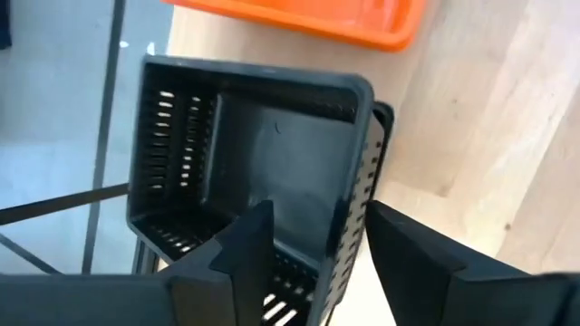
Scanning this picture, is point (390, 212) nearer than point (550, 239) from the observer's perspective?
Yes

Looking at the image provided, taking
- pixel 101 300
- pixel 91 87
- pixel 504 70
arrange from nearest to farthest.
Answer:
1. pixel 101 300
2. pixel 504 70
3. pixel 91 87

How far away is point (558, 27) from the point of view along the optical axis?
19.1 cm

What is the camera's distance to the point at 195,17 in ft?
0.833

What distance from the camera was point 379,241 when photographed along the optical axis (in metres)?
0.092

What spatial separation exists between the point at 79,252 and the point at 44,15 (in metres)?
1.316

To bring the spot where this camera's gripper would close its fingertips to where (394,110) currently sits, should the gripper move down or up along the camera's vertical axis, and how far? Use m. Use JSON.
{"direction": "up", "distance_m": 0.063}

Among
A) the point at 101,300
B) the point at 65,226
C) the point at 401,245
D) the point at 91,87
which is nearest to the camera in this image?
the point at 101,300

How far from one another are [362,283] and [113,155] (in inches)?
63.75

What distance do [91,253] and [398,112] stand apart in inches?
76.07

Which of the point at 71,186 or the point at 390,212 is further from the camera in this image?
the point at 71,186

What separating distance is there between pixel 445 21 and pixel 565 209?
0.158 metres

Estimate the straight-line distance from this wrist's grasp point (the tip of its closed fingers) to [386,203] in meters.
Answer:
0.151

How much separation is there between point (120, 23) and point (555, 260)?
5.659 ft

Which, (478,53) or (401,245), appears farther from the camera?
(478,53)

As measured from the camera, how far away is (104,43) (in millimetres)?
1437

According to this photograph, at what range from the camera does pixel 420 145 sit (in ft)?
0.751

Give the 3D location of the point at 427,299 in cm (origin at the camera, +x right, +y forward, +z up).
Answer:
(3.1, 6.6, -3.0)

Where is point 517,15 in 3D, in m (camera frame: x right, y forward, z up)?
(0.153, 0.198, 0.102)

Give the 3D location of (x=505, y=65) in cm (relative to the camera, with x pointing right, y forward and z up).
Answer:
(14.9, 20.4, 7.0)

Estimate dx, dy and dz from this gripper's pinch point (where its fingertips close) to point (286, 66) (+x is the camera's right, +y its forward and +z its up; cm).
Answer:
(-1.4, 11.8, 9.6)

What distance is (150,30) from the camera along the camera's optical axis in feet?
4.378

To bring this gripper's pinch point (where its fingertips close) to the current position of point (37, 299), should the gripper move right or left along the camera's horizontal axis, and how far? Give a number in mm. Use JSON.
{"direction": "left", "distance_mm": 41}

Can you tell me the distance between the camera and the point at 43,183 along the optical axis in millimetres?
1748

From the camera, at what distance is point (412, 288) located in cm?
7.2

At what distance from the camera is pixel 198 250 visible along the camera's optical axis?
0.070 meters

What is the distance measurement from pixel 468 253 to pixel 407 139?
0.582 ft
